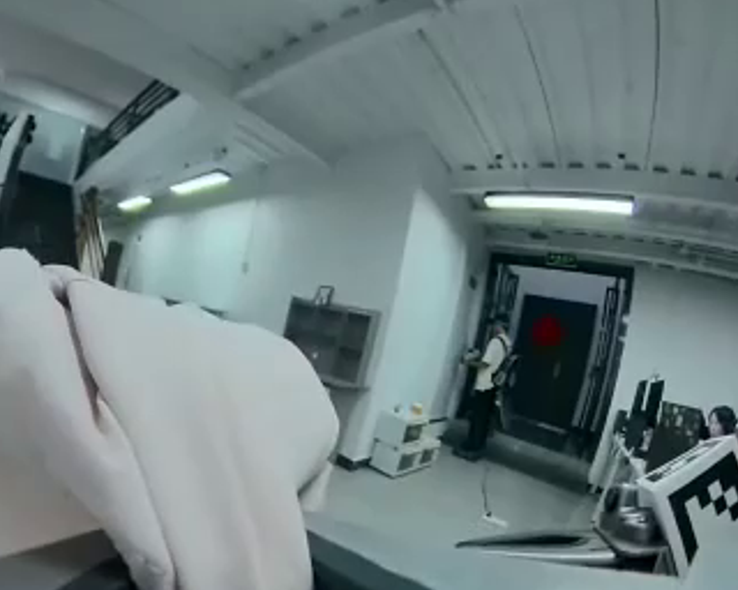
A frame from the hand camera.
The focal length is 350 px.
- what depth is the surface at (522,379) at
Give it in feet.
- 23.6 feet
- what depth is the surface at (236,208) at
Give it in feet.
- 13.4 feet
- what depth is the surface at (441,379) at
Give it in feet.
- 13.9 feet
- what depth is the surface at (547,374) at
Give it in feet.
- 23.0 feet
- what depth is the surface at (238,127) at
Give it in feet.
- 10.5 feet
